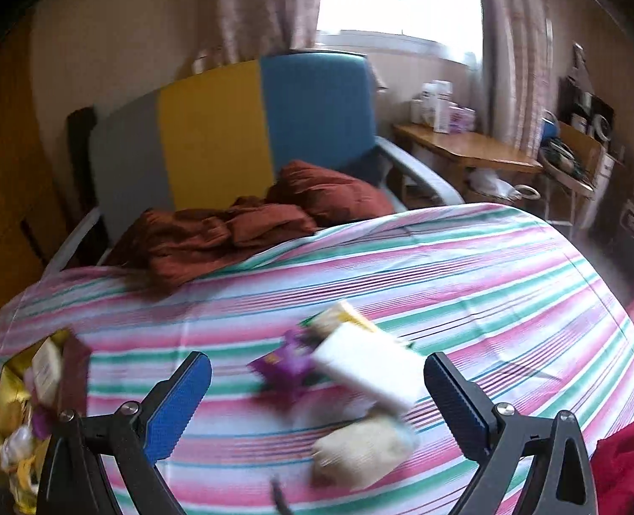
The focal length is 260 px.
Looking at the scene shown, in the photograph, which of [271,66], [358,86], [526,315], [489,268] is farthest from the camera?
[358,86]

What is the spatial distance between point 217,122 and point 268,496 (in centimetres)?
93.2

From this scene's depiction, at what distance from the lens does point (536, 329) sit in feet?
0.803

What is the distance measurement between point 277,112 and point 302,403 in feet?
2.734

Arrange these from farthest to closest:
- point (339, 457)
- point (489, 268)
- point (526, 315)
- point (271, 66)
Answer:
point (271, 66), point (489, 268), point (526, 315), point (339, 457)

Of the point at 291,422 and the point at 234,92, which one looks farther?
the point at 234,92

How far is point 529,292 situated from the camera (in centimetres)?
29.4

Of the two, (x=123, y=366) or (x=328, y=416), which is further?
(x=123, y=366)

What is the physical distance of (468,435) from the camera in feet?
0.194

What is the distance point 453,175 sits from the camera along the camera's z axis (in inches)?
29.56

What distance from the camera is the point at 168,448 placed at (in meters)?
0.058

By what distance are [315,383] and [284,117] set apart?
0.803 metres

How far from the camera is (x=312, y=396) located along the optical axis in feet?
0.736

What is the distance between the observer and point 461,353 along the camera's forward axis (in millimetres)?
243

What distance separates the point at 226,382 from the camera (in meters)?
0.237

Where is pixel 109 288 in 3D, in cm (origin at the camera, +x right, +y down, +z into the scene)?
(-37.9, 4.8, 35.9)

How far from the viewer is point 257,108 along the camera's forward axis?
2.443 feet

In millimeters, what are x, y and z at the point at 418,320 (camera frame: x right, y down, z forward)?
(121, 73, 285)

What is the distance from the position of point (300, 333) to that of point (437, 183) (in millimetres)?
533

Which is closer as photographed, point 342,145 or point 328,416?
point 328,416

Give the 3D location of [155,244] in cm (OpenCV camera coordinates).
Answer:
(-24.2, -2.3, 33.4)

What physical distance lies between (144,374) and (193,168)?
0.747 meters

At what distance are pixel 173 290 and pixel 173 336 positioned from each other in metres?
0.086
